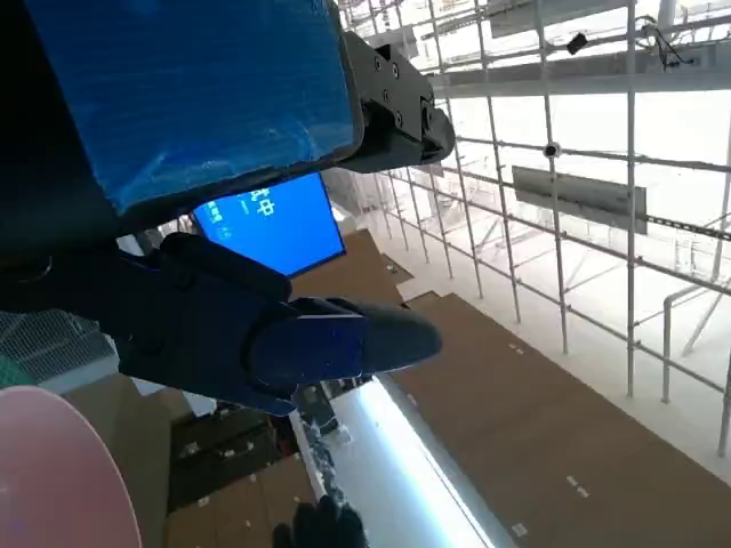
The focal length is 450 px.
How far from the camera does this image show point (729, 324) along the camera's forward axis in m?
2.224

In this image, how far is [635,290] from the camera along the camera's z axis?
2.618 metres

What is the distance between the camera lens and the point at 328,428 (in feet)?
9.387

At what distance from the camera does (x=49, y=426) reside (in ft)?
0.981

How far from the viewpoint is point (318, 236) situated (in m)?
1.320

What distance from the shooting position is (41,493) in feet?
0.974

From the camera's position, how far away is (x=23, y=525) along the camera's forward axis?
0.289m
